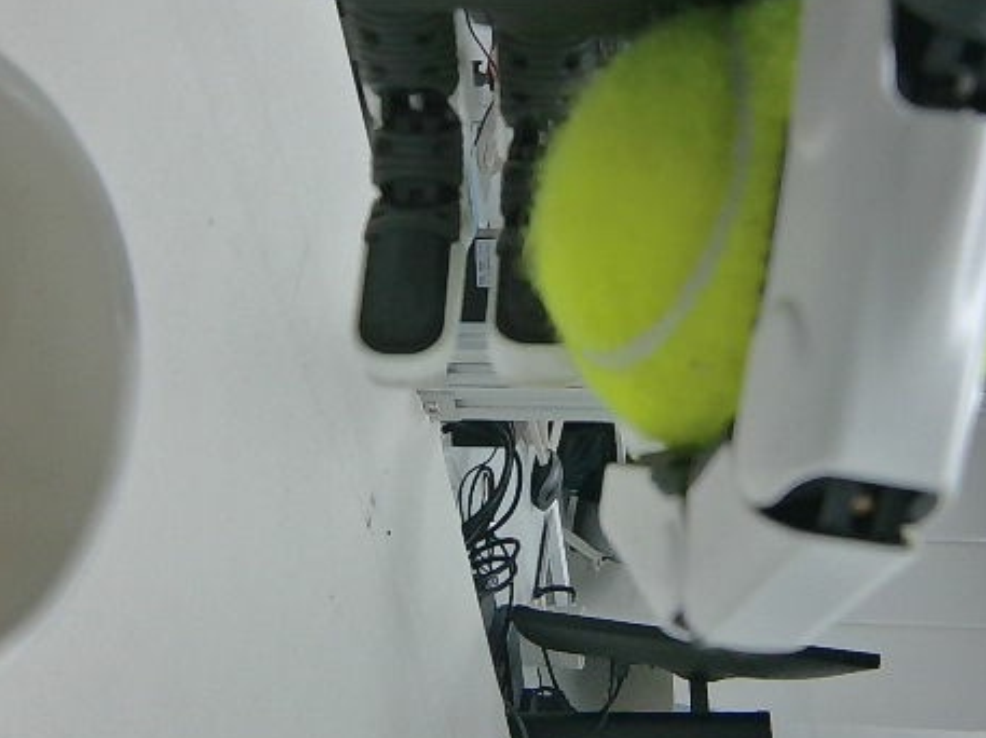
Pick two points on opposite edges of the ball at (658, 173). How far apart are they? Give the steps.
Real span ≈ 4.2 cm
Edges: (620, 419), (684, 14)
Apparent span = √((684 − 620)² + (419 − 14)²) = 410 px
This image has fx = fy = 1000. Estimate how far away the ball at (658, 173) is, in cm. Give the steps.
Depth = focal length × real span / apparent span = 1000 × 4.2 / 410 = 10.2 cm
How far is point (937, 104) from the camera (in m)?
0.074
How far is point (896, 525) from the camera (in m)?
0.083
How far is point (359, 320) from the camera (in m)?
0.161
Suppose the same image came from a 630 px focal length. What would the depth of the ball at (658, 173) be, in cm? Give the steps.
Depth = focal length × real span / apparent span = 630 × 4.2 / 410 = 6.5 cm
